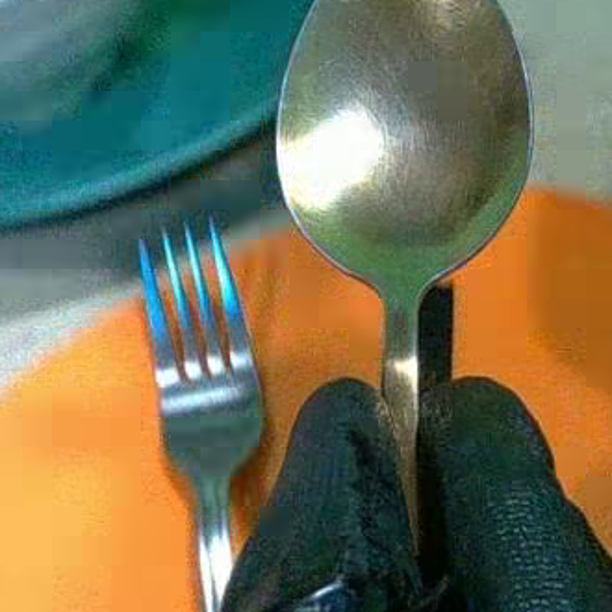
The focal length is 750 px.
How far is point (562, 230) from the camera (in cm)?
19.5
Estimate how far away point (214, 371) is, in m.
0.18
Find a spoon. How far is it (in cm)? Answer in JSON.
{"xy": [401, 119], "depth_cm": 12.1}
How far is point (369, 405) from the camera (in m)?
0.09
